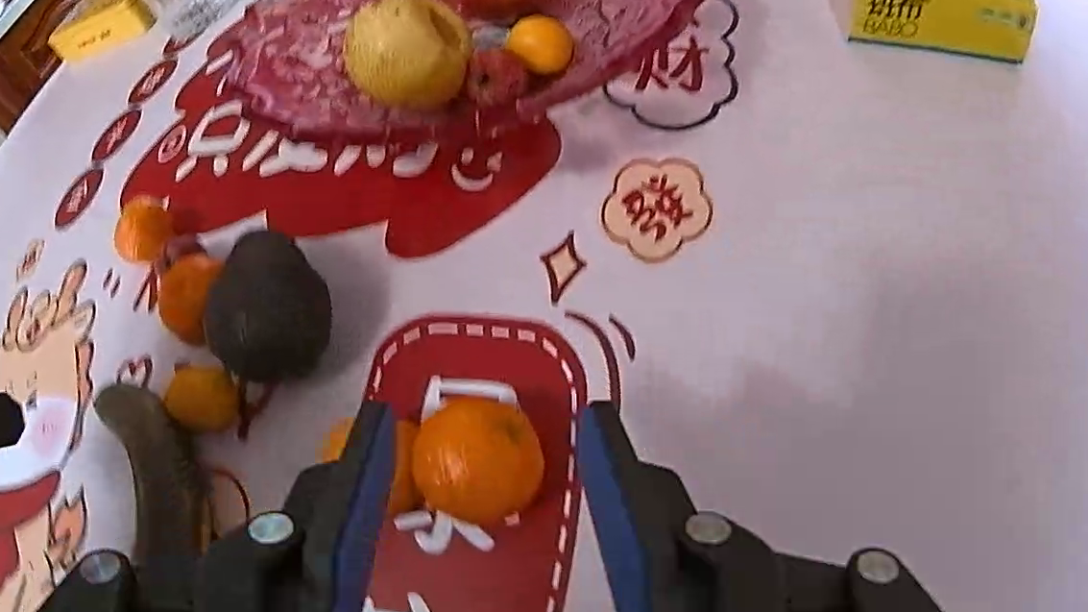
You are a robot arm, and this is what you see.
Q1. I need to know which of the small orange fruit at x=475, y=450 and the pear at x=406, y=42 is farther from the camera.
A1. pear

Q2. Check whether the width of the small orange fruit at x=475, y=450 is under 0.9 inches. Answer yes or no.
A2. no

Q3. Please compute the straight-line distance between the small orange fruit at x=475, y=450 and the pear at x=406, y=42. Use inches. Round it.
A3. 8

